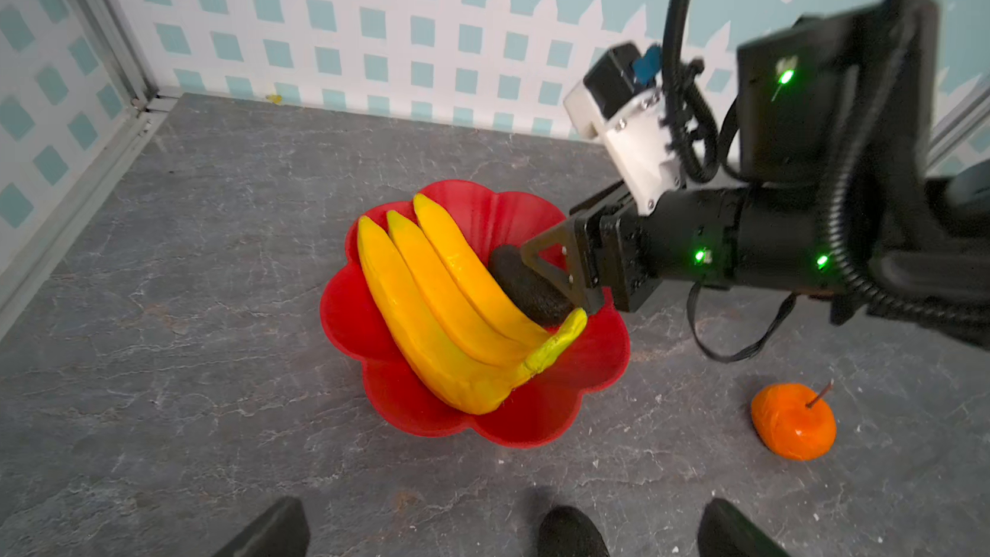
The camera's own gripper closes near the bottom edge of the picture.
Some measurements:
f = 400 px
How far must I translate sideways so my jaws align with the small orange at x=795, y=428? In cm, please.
right 24.5 centimetres
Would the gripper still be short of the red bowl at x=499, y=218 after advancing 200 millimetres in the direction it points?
yes
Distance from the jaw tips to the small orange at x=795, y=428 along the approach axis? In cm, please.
18.1 centimetres
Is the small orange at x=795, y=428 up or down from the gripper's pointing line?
down
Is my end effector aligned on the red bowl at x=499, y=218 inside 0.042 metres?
yes
